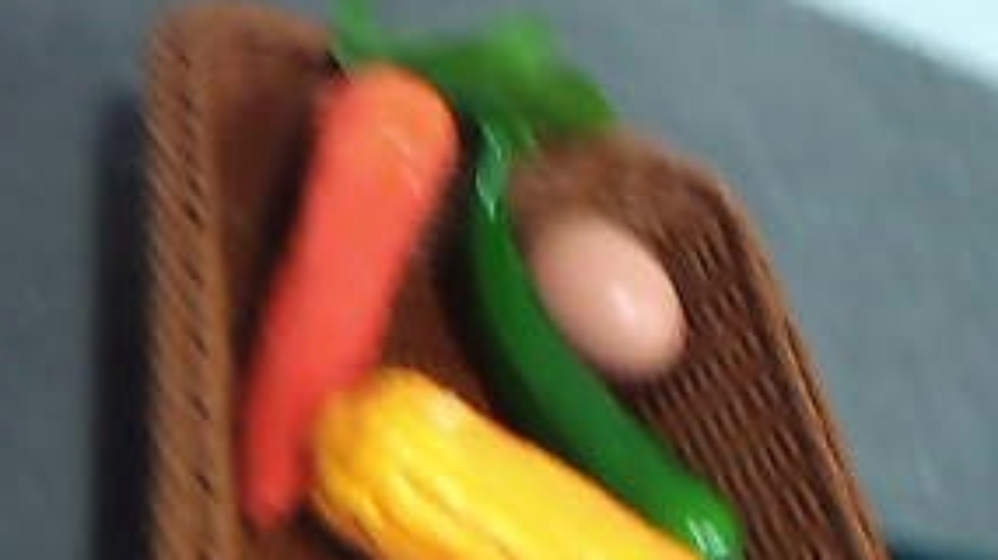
Going from the bottom of the image toward the top, which do you get to later: the green pepper at (569, 386) or the yellow-orange corn at (555, 558)?
Answer: the green pepper
To slide the pinkish egg at (611, 299) horizontally in the image until it touches the red-orange carrot at (344, 264), which way does the pinkish egg at (611, 299) move, right or left?
Answer: left
If the camera image were flipped horizontally, on which side of the pinkish egg at (611, 299) would the red-orange carrot at (344, 264) appear, right or left?
Answer: right
